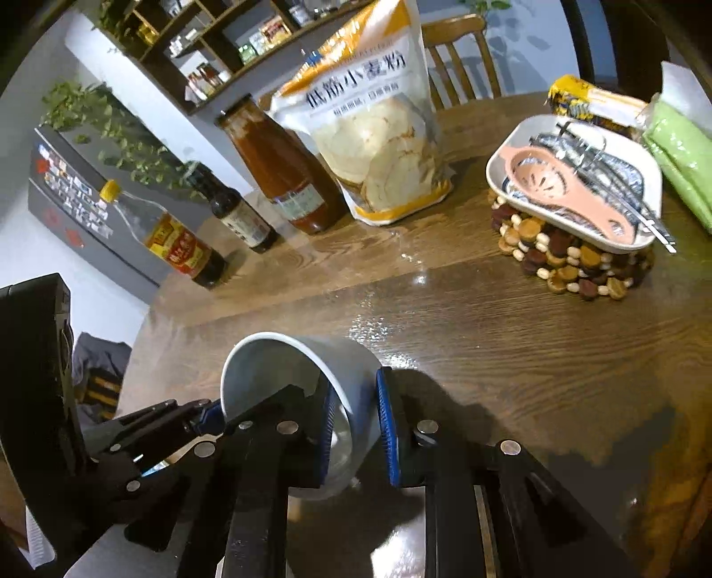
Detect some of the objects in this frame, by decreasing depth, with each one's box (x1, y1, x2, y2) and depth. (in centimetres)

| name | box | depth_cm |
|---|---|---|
| wooden chair | [257, 89, 277, 111] | 84.8 |
| dark sauce bottle | [184, 161, 278, 253] | 30.3 |
| red sauce bottle | [218, 95, 348, 234] | 25.9 |
| flour bag | [270, 0, 452, 225] | 17.7 |
| wooden bead trivet | [488, 191, 655, 301] | 15.9 |
| pink egg separator | [498, 146, 635, 244] | 15.0 |

